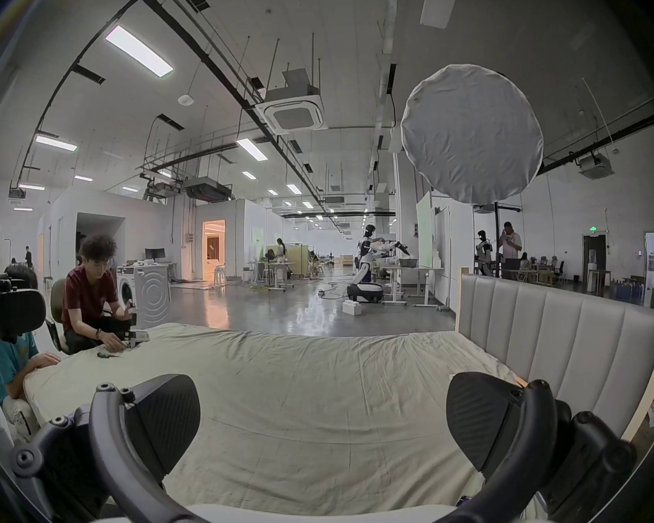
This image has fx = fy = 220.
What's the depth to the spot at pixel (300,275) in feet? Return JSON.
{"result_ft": 24.8}

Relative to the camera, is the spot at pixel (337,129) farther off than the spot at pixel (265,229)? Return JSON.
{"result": false}

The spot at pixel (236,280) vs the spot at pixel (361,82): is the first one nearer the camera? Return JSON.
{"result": false}

